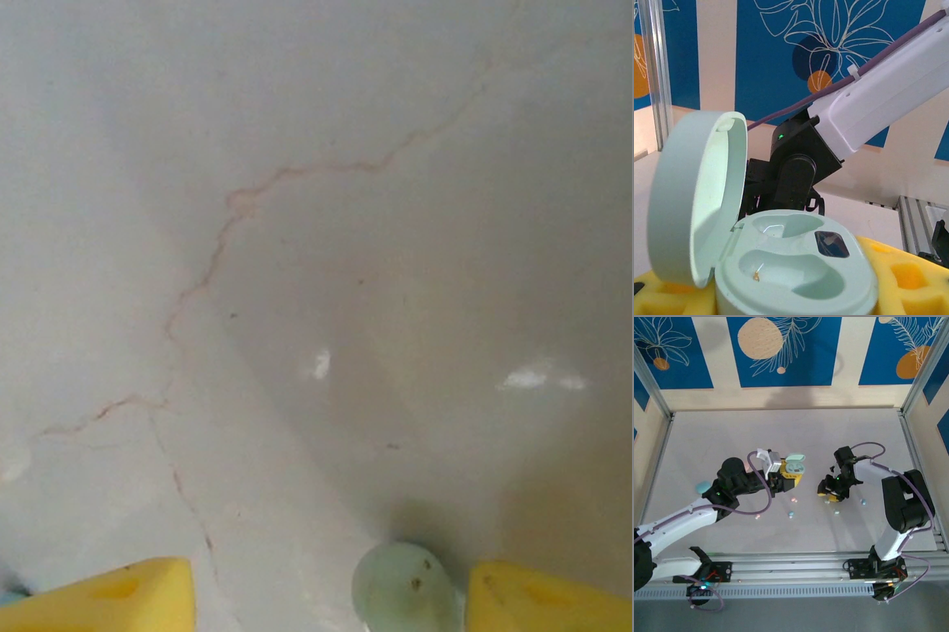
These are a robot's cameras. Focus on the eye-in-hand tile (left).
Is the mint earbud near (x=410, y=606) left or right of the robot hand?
The mint earbud near (x=410, y=606)? right.
